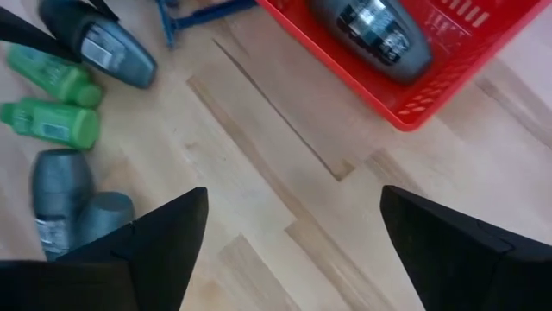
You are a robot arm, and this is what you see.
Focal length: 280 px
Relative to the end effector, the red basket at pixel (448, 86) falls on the right.
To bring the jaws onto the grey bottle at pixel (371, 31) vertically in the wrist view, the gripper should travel 3 inches up.
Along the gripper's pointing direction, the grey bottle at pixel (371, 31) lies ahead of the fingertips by 4 inches.
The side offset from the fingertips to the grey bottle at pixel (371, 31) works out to 2 inches to the right.
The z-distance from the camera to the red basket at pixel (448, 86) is 6 inches.
